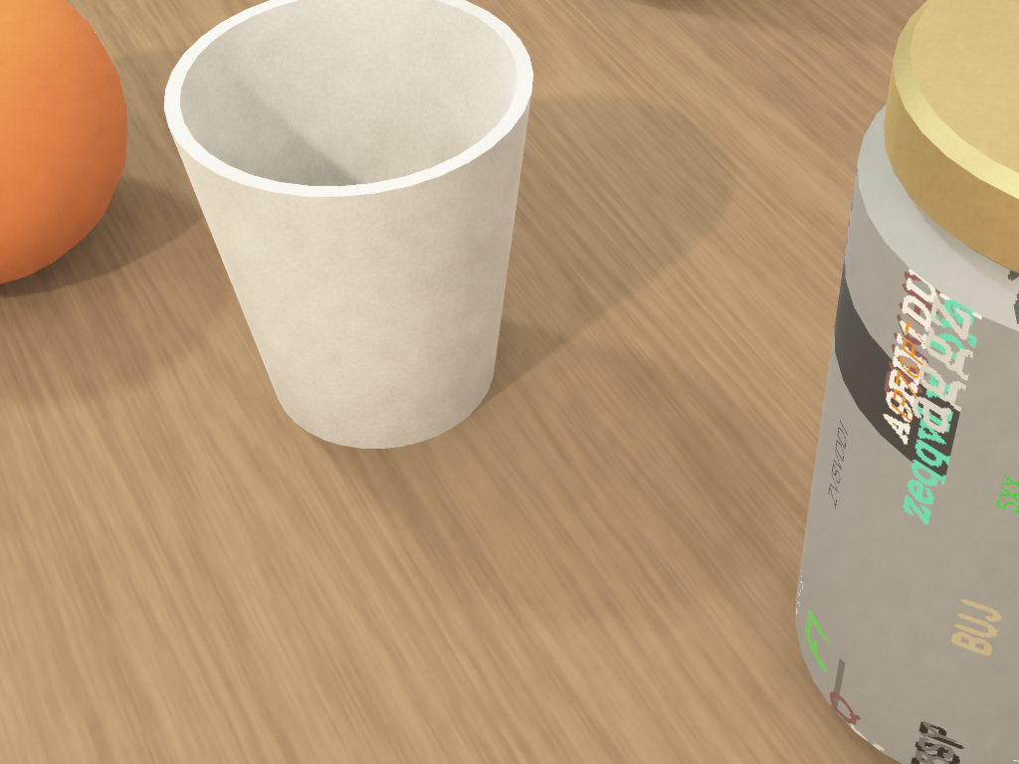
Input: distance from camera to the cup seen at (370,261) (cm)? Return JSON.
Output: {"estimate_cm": 30.9}
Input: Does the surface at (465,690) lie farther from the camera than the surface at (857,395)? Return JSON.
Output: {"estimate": true}
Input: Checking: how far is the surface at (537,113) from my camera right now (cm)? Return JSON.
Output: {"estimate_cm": 44.3}
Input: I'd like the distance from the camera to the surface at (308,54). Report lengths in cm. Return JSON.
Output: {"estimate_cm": 34.9}
